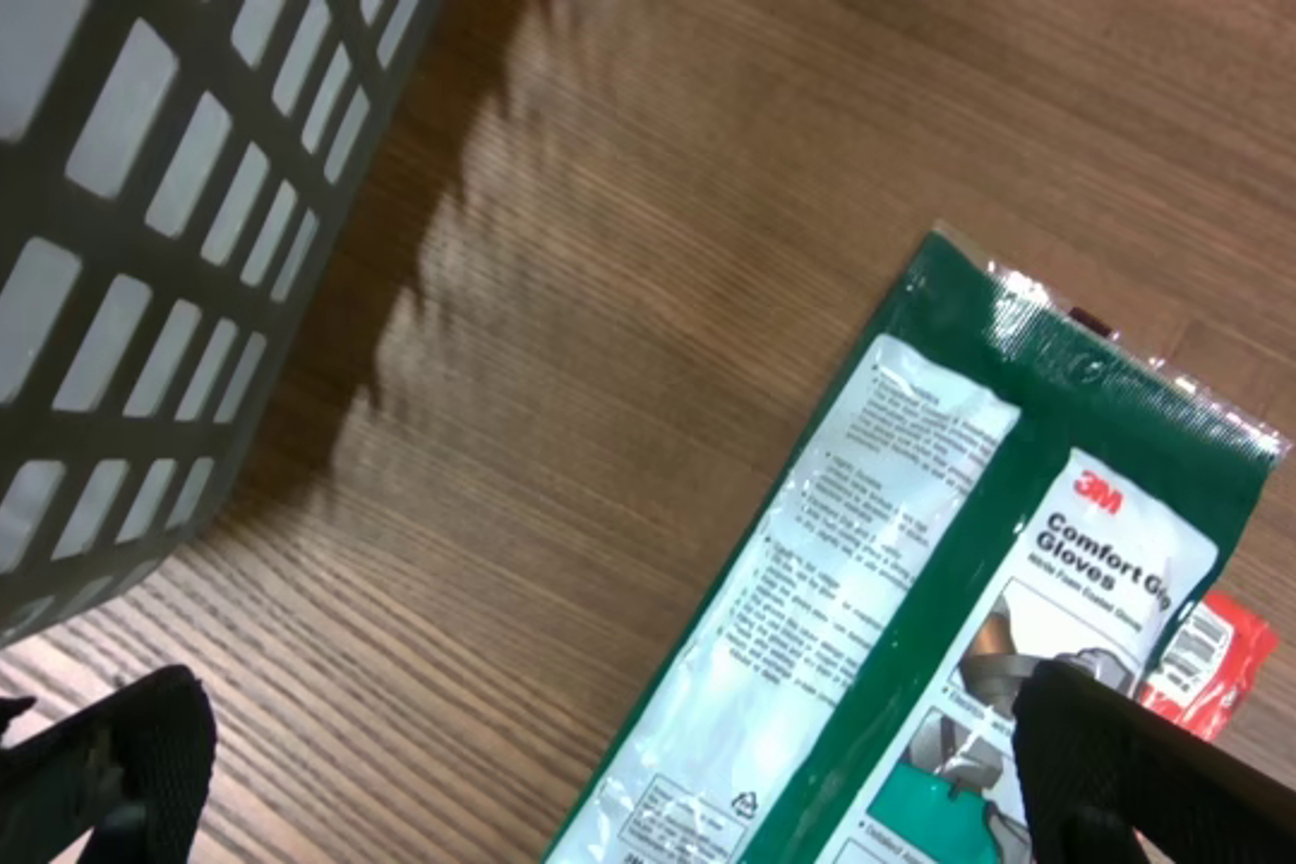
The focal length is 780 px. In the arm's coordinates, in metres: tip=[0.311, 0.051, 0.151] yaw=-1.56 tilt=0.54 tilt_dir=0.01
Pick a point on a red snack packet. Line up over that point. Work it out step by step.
Red snack packet: pixel (1201, 682)
Where the gripper would land: (614, 579)
Gap right in the image: about 0.190 m
Gap up in the image: about -0.030 m
Image right, in the arm's axes = (cos(yaw), sin(yaw)) = (cos(-1.56), sin(-1.56)) = (0.011, -1.000)
Image up, in the arm's axes = (-sin(yaw), cos(yaw)) = (1.000, 0.011)
Move = gap right * image right + gap up * image up = 0.190 * (0.011, -1.000) + (-0.030) * (1.000, 0.011) = (-0.028, -0.190) m
New position = tip + move = (0.311, 0.051) + (-0.028, -0.190) = (0.283, -0.139) m
Length of the move = sqrt((-0.028)^2 + (-0.190)^2) = 0.192 m
Lined up to begin with (within 0.02 m)? 0.192 >= 0.02, so no
